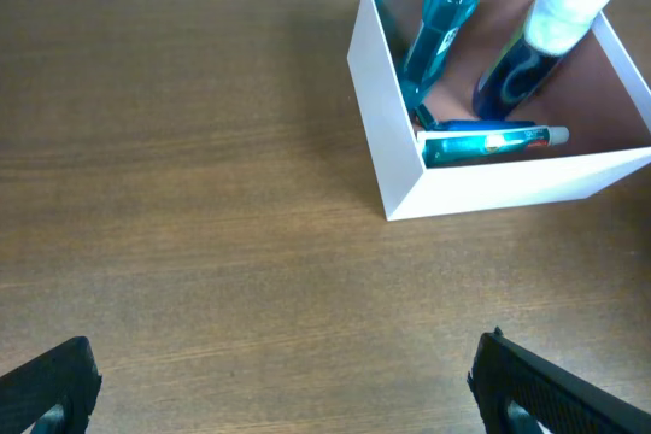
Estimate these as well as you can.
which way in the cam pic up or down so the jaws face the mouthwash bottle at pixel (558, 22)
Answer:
up
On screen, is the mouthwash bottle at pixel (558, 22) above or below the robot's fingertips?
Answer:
above
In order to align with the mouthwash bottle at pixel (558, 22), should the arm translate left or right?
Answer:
right
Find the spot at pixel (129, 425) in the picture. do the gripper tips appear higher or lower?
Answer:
higher
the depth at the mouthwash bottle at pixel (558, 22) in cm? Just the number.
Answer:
30.0
